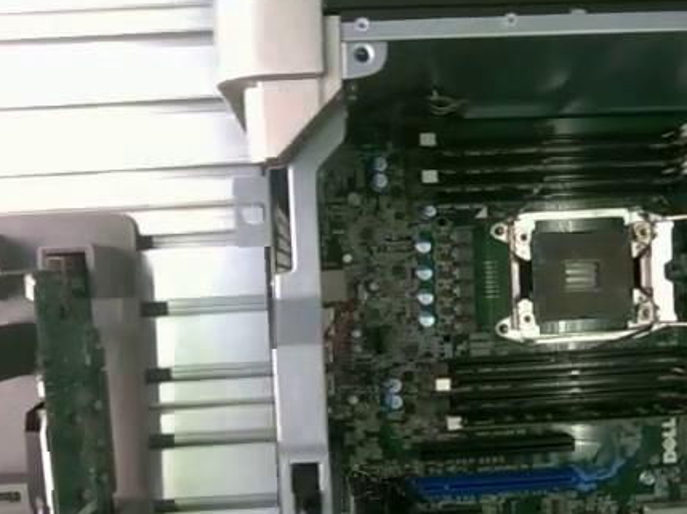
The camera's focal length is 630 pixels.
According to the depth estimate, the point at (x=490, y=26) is 21.6 centimetres from the camera.
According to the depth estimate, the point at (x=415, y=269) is 36.1 centimetres from the camera.
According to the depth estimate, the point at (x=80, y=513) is 31.0 centimetres from the camera.
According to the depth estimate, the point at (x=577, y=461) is 35.5 centimetres from the camera.
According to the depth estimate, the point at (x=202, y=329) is 37.4 centimetres from the camera.
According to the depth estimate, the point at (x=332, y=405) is 35.6 centimetres from the camera.
